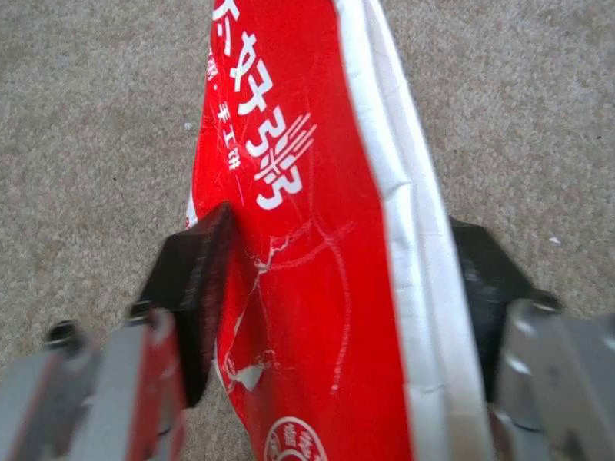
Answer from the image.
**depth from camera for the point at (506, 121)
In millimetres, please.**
184 millimetres

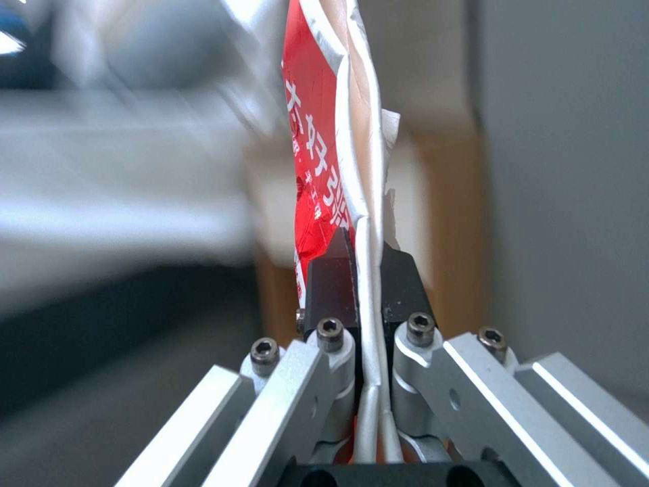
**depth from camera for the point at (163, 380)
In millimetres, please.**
626 millimetres

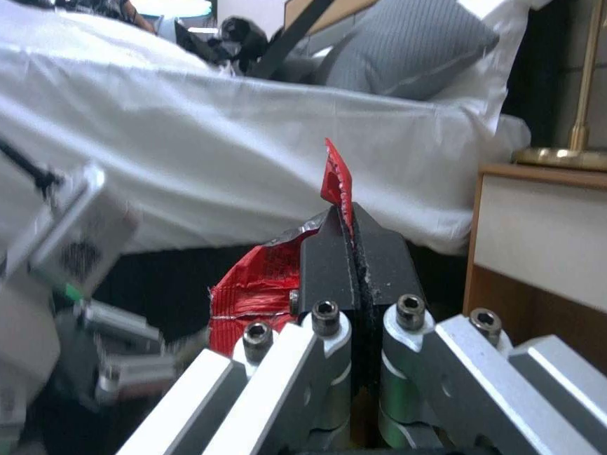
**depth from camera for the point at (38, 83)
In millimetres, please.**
423 millimetres

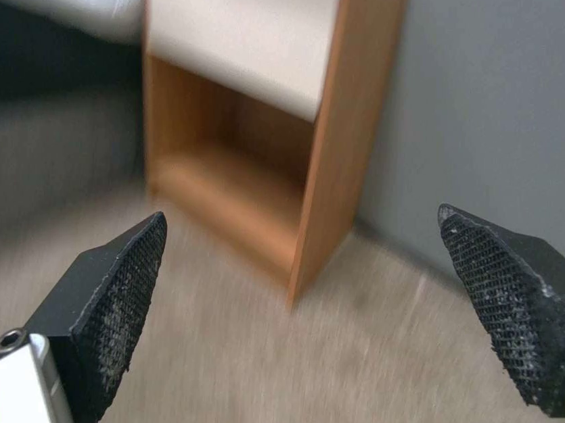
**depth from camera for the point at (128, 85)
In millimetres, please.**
671 millimetres

